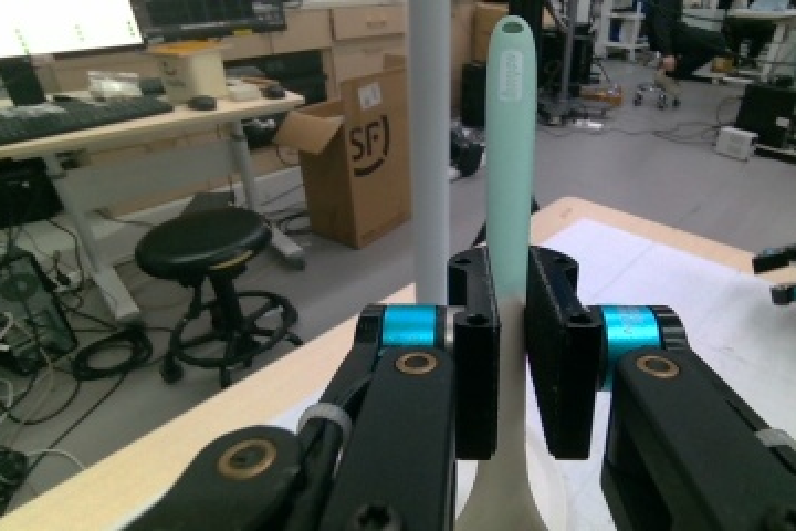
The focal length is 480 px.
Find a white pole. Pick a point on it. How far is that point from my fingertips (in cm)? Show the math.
Where the fingertips would meet: at (503, 297), depth ≈ 11.4 cm
White pole: at (430, 155), depth ≈ 23.7 cm
Ahead = object depth - fingertip depth = 23.7 - 11.4 = 12.3 cm
Right of the fingertips ≈ -2.6 cm
Down from the fingertips ≈ -6.2 cm
Distance = √(ahead² + right² + down²) = √(12.3² + (-2.6)² + (-6.2)²) = 14.0 cm
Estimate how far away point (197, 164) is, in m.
1.82
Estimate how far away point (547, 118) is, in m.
3.83
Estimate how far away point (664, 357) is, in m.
0.07
